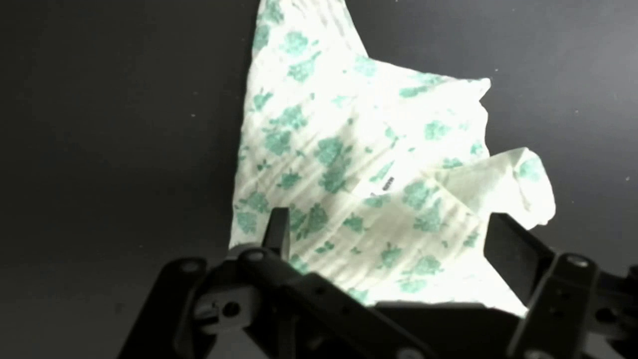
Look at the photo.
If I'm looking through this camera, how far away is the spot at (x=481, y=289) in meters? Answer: Around 0.190 m.
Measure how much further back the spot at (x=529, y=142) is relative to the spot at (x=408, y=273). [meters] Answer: About 0.032 m.
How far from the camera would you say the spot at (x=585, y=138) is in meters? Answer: Close to 0.216 m.
